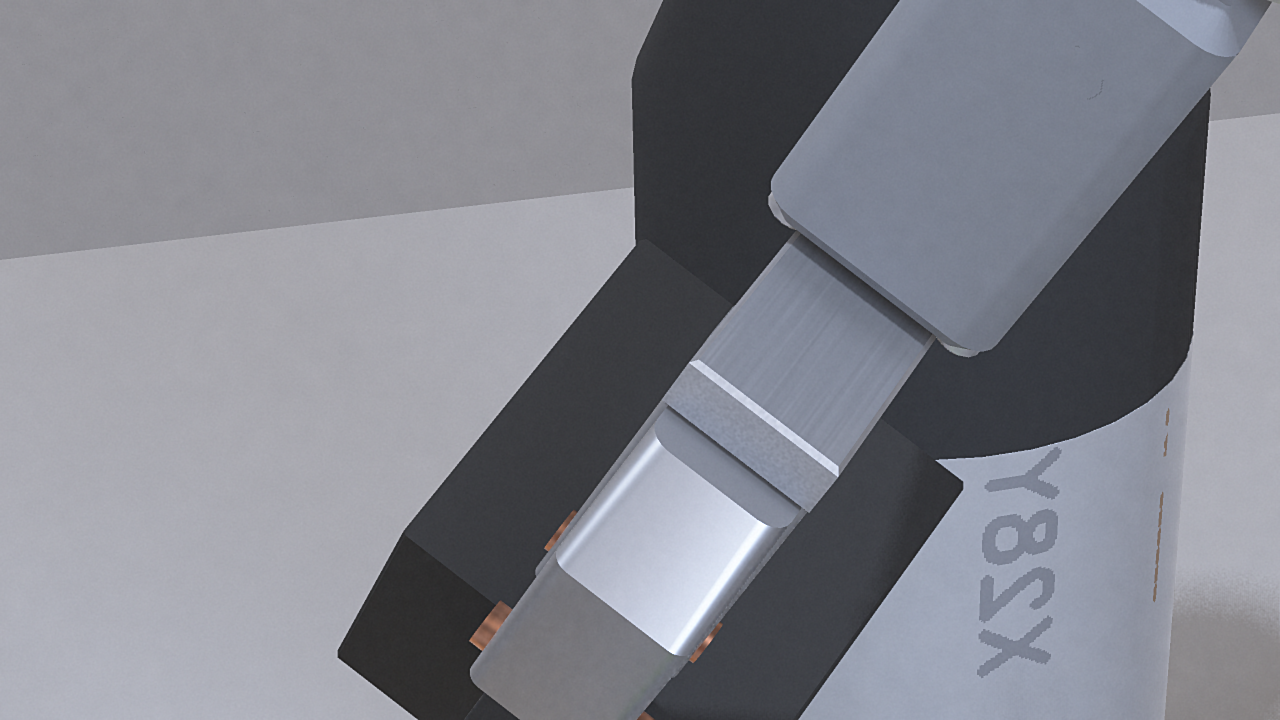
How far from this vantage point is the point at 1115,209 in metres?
0.409

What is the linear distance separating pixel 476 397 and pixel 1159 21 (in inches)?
18.66

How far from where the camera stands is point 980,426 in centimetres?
41.7

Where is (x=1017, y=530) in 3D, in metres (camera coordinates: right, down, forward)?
(0.049, 0.022, 0.426)

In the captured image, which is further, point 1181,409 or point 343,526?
point 343,526

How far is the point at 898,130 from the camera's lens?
275 millimetres

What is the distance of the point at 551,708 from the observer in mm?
283

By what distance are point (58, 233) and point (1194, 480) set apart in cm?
213.4

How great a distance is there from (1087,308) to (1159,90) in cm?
15.2

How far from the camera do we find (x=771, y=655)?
0.322 meters

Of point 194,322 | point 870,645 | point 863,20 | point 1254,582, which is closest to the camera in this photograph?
point 863,20

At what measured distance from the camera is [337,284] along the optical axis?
30.40 inches

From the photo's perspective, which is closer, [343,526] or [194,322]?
[343,526]

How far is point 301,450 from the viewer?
708 millimetres

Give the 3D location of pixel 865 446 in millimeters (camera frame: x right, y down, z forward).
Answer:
(23, 9, 333)

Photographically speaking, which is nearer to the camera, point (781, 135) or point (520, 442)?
point (520, 442)

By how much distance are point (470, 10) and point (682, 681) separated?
9.239 feet

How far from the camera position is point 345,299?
0.766m

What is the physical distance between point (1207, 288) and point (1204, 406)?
0.053m

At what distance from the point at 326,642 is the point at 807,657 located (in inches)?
13.13

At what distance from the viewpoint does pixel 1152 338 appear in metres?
0.425

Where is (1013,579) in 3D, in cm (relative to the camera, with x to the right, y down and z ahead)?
(4.9, 2.9, 43.0)

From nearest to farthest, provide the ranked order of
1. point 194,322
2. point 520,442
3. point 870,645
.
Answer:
point 520,442 < point 870,645 < point 194,322
